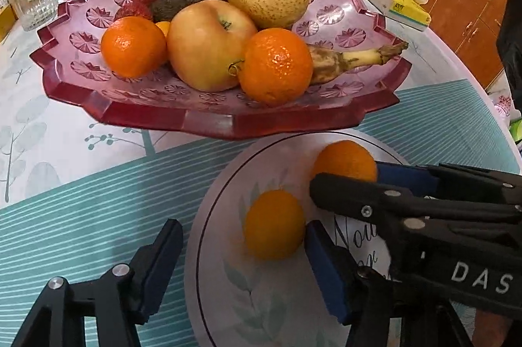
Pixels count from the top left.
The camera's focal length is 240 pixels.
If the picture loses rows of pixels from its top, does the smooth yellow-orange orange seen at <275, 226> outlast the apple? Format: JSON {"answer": "yes"}
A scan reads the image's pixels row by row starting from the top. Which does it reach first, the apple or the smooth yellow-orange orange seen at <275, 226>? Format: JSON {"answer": "the apple"}
